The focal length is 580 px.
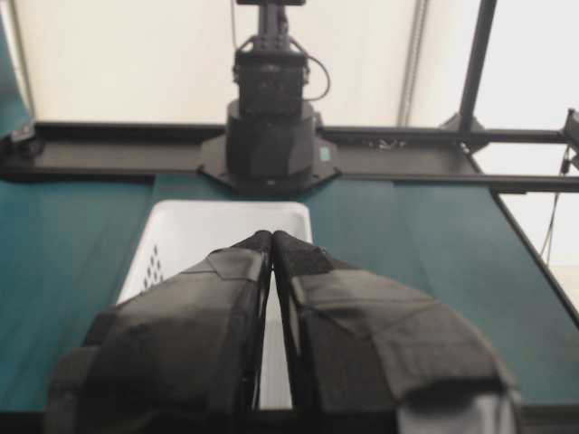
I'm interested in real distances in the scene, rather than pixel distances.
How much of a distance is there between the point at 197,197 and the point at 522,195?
0.47m

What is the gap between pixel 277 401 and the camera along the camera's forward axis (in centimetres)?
47.3

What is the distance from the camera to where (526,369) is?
49.6 centimetres

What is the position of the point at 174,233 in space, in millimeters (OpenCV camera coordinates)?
(-91, 20, 526)

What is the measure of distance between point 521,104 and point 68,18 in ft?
3.73

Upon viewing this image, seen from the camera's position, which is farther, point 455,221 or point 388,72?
point 388,72

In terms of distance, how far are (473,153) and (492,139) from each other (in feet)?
0.14

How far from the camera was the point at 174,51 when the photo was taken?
1423mm

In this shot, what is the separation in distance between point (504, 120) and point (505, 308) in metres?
0.99

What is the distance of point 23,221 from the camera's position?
0.72 m

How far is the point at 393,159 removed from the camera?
87.2 centimetres

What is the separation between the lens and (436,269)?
62.8cm

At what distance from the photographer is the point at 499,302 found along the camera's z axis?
22.77 inches

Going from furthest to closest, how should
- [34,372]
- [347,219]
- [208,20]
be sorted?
[208,20]
[347,219]
[34,372]

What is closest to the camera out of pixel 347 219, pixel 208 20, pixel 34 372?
pixel 34 372

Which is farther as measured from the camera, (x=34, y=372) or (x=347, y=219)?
(x=347, y=219)

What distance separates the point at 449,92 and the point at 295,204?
39.80 inches

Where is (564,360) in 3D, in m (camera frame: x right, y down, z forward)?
(0.261, 0.133, 0.505)

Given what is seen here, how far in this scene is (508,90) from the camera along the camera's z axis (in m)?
1.40

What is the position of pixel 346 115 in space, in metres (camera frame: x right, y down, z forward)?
(0.187, -0.248, 1.461)

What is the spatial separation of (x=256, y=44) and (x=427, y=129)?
373 millimetres

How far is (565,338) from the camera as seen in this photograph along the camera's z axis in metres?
0.53
